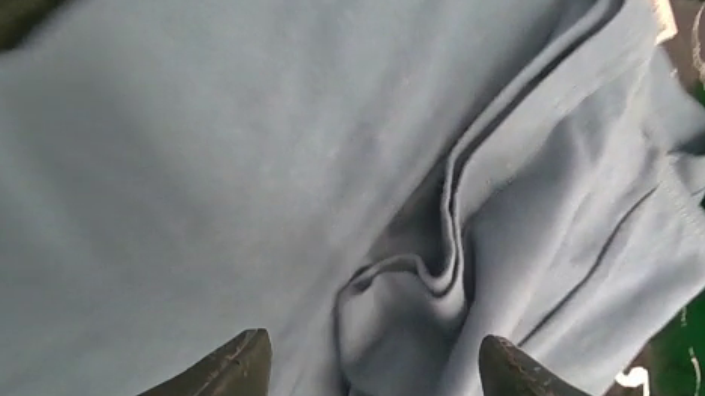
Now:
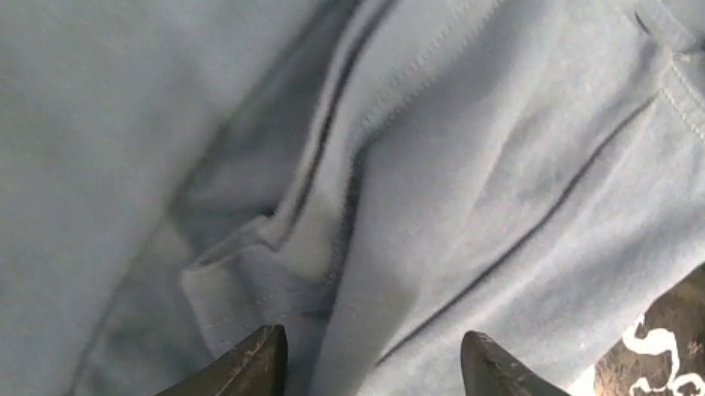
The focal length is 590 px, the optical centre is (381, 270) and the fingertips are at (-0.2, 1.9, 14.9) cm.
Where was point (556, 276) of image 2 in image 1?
[589, 319]
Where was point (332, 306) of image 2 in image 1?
[454, 343]
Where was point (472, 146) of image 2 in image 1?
[548, 219]
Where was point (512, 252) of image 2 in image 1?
[565, 302]
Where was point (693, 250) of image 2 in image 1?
[678, 298]
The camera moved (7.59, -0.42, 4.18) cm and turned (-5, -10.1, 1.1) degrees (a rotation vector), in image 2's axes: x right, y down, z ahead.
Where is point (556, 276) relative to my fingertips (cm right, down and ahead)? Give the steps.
Same point in image 1: (589, 319)
Lens distortion: small
Without the rotation = (589, 319) rotated by (5, 10.1, -1.1) degrees = (715, 264)
Shift in x = 715 - 556 = 159 px
Pixels from centre = 715 - 381 = 334 px
Depth = (focal length * move right - pixels from centre * move ahead) / shift = (590 * 7.59 - 334 * 4.18) / 159 = (4478.1 - 1396.12) / 159 = 3081.98 / 159 = 19.4 cm
Right of the camera = (x - centre x) * depth / focal length = (556 - 381) * 19.4 / 590 = 5.8 cm
Down from the camera = (y - centre y) * depth / focal length = (276 - 270) * 19.4 / 590 = 0.2 cm
From the fingertips = (right, down, depth) - fingertips = (5.8, 0.2, 19.4) - (-0.2, 1.9, 14.9) = (6.0, -1.7, 4.5) cm
Between the fingers? no
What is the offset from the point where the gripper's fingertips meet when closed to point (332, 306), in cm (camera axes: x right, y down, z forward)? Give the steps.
Same point in image 1: (454, 343)
Lens distortion: small
Without the rotation = (454, 343) rotated by (5, 10.1, -1.1) degrees = (563, 290)
Shift in x = 563 - 332 = 231 px
Pixels from centre = 563 - 381 = 182 px
Depth = (focal length * move right - pixels from centre * move ahead) / shift = (590 * 7.59 - 182 * 4.18) / 231 = (4478.1 - 760.76) / 231 = 3717.34 / 231 = 16.1 cm
Right of the camera = (x - centre x) * depth / focal length = (332 - 381) * 16.1 / 590 = -1.3 cm
Down from the camera = (y - centre y) * depth / focal length = (306 - 270) * 16.1 / 590 = 1.0 cm
From the fingertips = (right, down, depth) - fingertips = (-1.3, 1.0, 16.1) - (-0.2, 1.9, 14.9) = (-1.1, -0.9, 1.2) cm
Between the fingers? maybe
